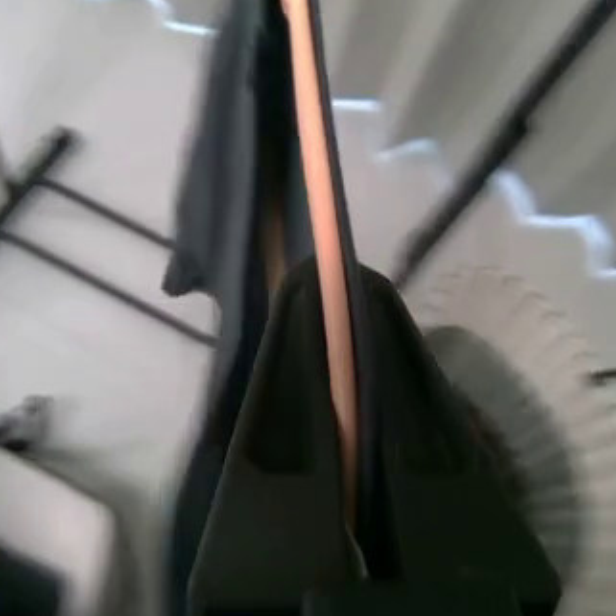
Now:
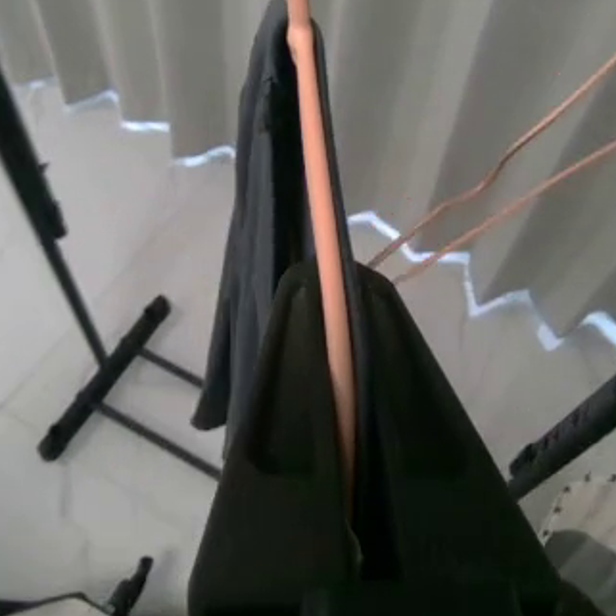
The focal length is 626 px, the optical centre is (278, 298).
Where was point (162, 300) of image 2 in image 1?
[62, 130]
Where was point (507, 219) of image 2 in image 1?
[414, 58]
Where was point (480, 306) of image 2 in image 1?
[385, 150]
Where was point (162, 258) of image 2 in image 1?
[64, 89]
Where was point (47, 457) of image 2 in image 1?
out of view
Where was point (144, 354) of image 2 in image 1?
[46, 183]
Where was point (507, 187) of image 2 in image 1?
[415, 23]
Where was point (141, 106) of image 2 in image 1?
out of view
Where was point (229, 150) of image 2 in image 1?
out of view
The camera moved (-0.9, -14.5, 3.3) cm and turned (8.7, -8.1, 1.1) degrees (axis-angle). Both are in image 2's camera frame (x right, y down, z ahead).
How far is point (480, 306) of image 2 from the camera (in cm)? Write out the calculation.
Same point in image 1: (385, 150)
Lens distortion: small
Without the rotation = (385, 150) rotated by (-8.7, 8.1, -1.1) degrees = (473, 242)
Shift in y = 242 - 306 = -64 px
Pixels from centre = 242 - 298 = -56 px
Depth = (focal length * move down - pixels from centre * move ahead) / shift = (626 * (-14.5) - (-56) * 3.3) / (-64) = (-9077 - (-184.8)) / (-64) = -8892.2 / (-64) = 138.9 cm
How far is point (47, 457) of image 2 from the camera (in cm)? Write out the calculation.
Same point in image 1: out of view, so can't triangulate
Estimated depth ~ 117.7 cm
